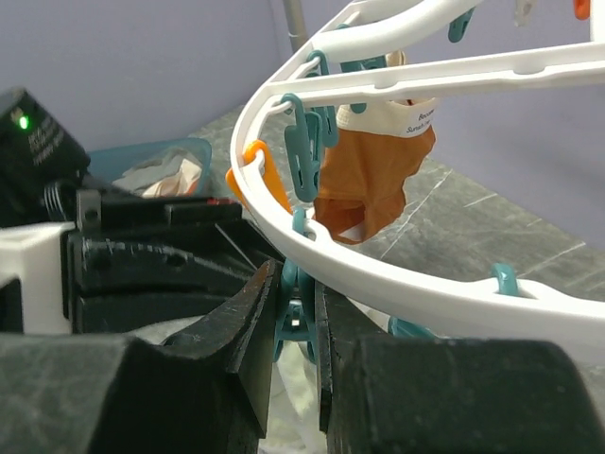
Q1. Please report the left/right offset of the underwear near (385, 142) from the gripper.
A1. Approximately 6.3 cm to the right.

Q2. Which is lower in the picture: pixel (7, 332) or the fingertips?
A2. In the picture, pixel (7, 332) appears lower than the fingertips.

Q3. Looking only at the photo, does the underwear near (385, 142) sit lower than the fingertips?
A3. No.

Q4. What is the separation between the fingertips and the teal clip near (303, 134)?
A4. 8.7 cm away.

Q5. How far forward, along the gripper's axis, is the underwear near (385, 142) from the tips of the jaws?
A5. The underwear near (385, 142): 15.4 cm.

